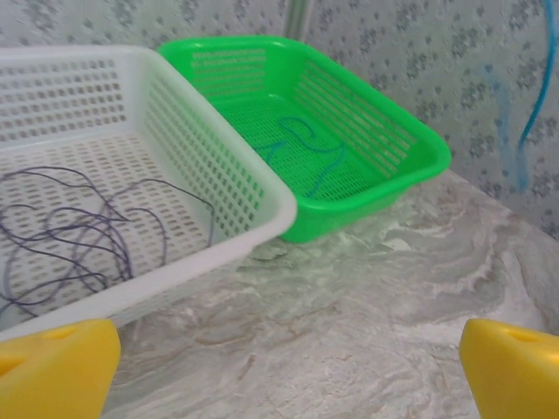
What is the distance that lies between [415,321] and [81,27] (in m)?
0.611

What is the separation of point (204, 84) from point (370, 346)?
441 millimetres

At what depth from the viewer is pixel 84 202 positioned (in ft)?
1.201

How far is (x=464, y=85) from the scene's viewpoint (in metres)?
0.574

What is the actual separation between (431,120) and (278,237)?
16.68 inches

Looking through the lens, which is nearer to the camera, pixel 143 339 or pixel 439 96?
pixel 143 339

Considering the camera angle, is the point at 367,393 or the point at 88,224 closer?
the point at 367,393

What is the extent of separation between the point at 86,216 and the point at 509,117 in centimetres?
61.7

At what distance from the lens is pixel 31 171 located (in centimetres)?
38.3

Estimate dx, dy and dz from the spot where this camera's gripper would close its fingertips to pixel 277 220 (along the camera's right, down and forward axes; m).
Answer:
(-0.006, -0.027, 0.174)

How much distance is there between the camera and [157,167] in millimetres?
427

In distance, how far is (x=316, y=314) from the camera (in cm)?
33.4

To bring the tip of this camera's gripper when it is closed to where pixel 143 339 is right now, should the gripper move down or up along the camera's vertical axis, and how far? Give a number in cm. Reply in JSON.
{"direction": "down", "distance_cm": 7.4}

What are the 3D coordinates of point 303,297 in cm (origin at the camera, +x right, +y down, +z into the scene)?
(2.0, 8.8, 34.4)

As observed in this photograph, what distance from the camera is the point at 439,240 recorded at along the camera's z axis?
0.443m

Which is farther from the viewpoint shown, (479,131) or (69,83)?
(479,131)

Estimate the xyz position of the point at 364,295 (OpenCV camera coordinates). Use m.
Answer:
(0.085, 0.090, 0.361)

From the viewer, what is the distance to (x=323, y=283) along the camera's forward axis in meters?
0.361

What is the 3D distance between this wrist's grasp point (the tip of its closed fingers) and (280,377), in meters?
0.220

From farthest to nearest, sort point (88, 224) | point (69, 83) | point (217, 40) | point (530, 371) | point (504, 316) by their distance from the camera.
point (217, 40) > point (69, 83) > point (504, 316) > point (88, 224) > point (530, 371)

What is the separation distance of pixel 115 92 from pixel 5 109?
11.9 centimetres

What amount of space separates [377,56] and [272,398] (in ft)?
2.073

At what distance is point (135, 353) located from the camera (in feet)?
0.908

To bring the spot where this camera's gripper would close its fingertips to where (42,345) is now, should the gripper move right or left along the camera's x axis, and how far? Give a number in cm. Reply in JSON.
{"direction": "left", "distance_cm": 5.5}

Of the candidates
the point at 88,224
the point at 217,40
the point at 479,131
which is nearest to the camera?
the point at 88,224

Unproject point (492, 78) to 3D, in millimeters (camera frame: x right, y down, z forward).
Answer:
(333, -209, 541)

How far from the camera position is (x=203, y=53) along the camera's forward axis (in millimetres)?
511
